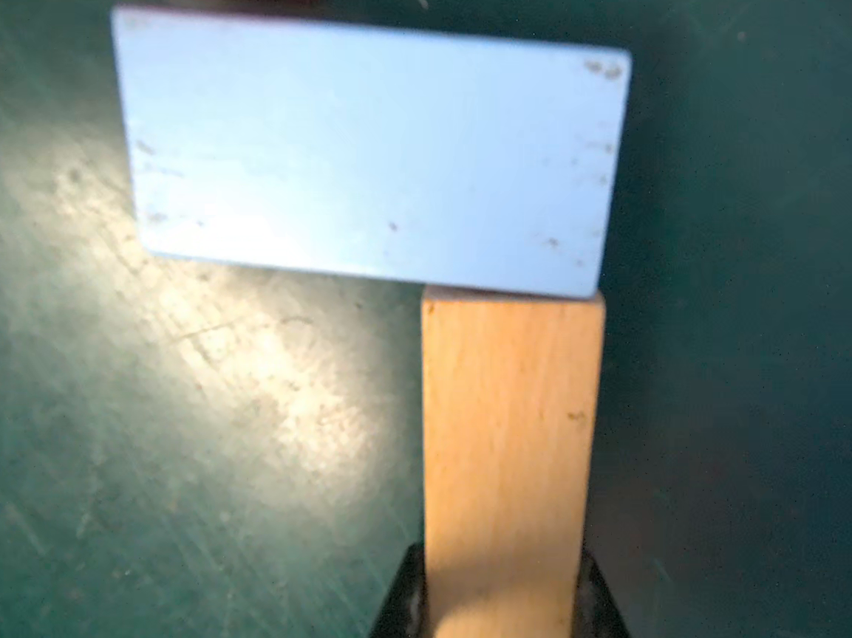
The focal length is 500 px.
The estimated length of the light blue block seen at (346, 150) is 61 mm.
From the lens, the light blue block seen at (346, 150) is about 62 mm away.
